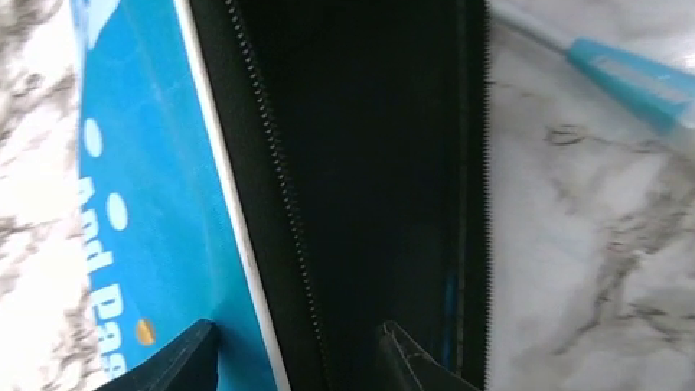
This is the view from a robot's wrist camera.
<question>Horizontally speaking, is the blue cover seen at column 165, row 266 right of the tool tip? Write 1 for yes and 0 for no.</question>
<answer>0</answer>
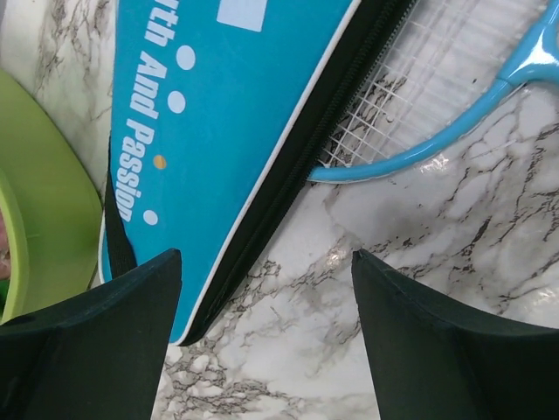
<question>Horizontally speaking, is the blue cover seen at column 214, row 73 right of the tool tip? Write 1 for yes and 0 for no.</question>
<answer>0</answer>
